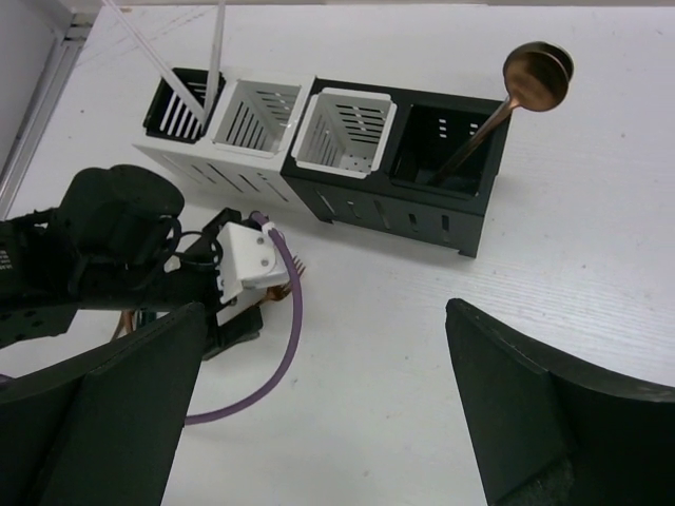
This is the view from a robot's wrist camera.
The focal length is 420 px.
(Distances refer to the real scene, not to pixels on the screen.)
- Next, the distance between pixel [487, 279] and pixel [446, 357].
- Close to 9.3 centimeters.
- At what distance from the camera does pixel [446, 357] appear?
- Close to 43.2 centimeters.
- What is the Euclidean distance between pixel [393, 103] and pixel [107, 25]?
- 62.5 centimeters
